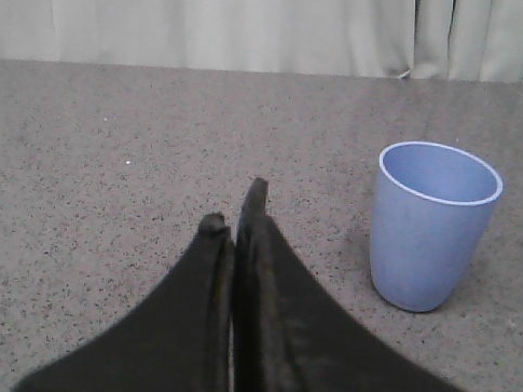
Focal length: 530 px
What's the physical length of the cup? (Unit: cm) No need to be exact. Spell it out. twelve centimetres
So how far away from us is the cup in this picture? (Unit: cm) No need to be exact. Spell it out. thirty-five centimetres
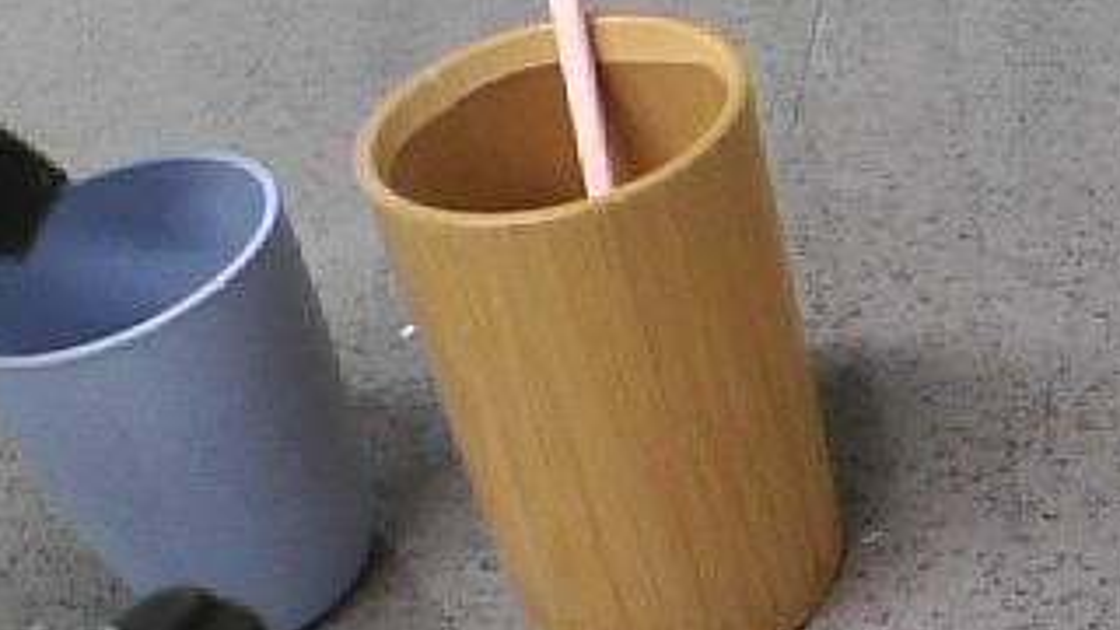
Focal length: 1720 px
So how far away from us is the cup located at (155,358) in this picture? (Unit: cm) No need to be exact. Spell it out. thirty-six centimetres
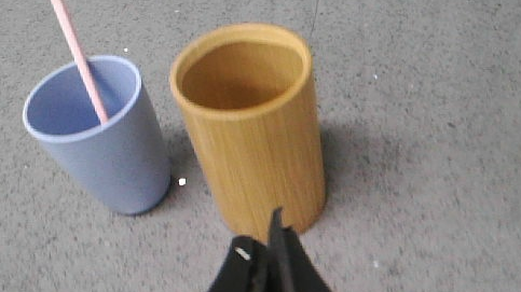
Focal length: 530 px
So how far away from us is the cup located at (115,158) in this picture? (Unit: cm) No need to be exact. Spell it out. thirty-four centimetres
